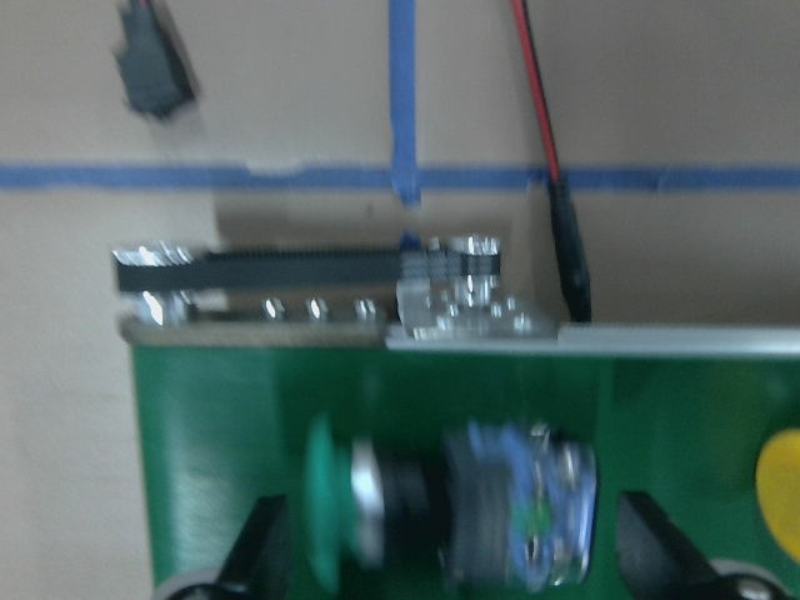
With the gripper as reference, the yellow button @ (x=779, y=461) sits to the right.
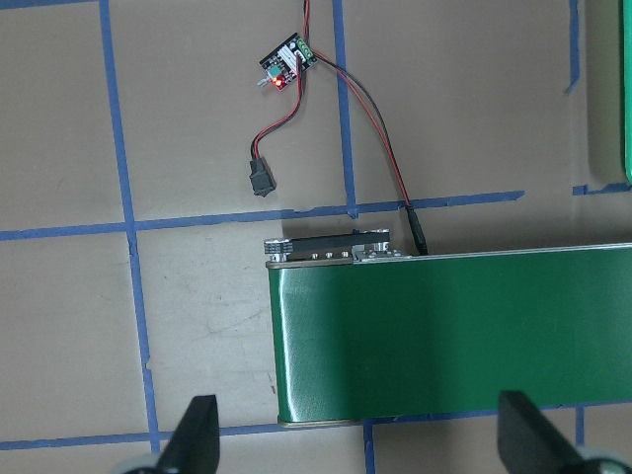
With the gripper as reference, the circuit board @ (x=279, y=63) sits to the left.
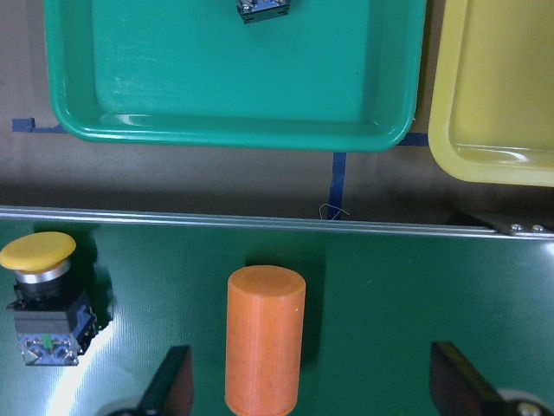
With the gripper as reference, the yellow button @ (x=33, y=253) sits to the left.
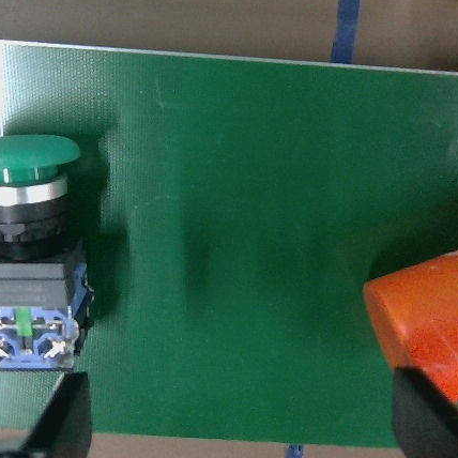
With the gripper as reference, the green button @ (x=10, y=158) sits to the left.
